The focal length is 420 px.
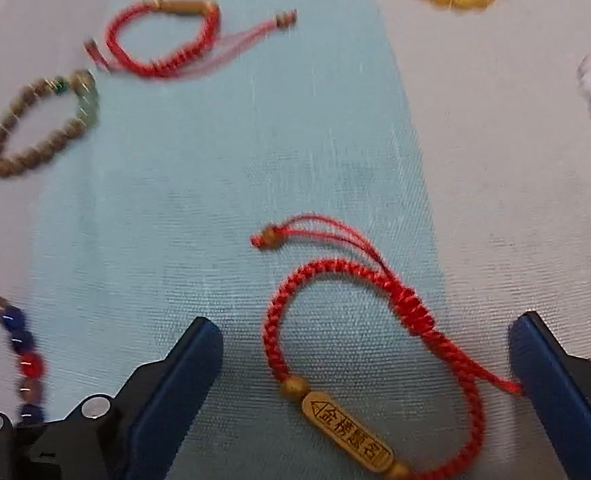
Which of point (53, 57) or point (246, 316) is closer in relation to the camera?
point (246, 316)

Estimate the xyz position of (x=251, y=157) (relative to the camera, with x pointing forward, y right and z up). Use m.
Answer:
(0.141, -0.016, 0.028)

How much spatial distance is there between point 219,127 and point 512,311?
0.118 m

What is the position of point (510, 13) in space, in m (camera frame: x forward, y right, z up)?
(0.159, 0.100, 0.110)

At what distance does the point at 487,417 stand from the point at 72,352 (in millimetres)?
132

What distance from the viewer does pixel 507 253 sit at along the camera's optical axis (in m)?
0.116

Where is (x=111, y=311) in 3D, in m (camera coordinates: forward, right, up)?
(0.127, -0.061, -0.024)

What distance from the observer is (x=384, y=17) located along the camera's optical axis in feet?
0.538

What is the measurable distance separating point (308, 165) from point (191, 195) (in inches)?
1.61

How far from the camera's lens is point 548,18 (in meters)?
0.157

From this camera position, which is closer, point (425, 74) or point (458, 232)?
point (458, 232)

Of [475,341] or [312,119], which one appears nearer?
[475,341]

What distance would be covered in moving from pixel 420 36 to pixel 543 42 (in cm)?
6.0

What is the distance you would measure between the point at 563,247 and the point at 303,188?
88 millimetres

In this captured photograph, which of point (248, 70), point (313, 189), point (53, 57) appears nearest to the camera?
point (313, 189)

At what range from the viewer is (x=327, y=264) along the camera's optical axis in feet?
0.402

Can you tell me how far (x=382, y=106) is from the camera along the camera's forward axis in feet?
0.468

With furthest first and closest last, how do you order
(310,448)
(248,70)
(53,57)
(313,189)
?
(53,57) → (248,70) → (313,189) → (310,448)

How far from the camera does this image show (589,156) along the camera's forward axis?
12.4cm

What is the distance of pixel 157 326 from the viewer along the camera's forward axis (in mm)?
123

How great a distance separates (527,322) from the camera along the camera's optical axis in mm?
95

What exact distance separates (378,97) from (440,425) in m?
0.113

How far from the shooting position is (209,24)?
16.5 cm
